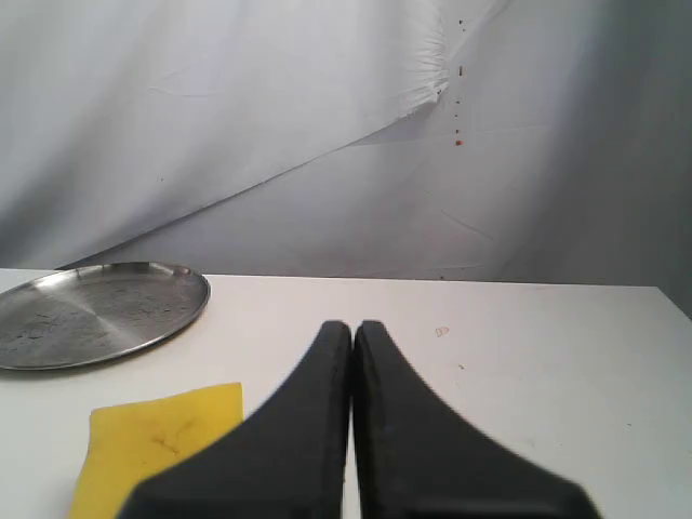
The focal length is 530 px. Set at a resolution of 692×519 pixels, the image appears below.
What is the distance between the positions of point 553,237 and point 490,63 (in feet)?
0.969

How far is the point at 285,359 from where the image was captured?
1.785 ft

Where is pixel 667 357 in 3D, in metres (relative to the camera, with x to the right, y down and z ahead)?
(0.325, 0.120, 0.541)

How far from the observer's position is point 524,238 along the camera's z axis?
86.5 centimetres

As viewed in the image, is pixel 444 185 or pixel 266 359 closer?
pixel 266 359

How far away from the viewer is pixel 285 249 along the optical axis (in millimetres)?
878

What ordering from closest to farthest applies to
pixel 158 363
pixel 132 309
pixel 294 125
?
1. pixel 158 363
2. pixel 132 309
3. pixel 294 125

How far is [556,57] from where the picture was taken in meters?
0.754

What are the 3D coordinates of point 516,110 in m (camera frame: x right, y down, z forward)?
(0.252, -0.187, 0.786)

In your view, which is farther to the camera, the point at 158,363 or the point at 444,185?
the point at 444,185

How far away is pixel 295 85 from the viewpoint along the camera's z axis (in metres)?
0.766

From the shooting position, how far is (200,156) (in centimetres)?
80.4

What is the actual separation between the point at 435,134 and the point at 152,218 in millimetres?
460

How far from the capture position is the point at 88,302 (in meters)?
0.666

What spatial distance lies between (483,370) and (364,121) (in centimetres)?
41.7

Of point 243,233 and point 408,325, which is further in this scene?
point 243,233

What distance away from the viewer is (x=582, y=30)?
0.736 m

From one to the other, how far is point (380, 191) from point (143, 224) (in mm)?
381

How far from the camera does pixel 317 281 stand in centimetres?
72.3

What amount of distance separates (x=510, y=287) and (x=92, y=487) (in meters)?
0.539

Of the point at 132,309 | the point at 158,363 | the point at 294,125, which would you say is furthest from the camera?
the point at 294,125

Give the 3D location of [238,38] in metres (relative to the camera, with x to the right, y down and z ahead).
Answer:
(-0.146, -0.274, 0.735)

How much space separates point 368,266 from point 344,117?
0.825 ft
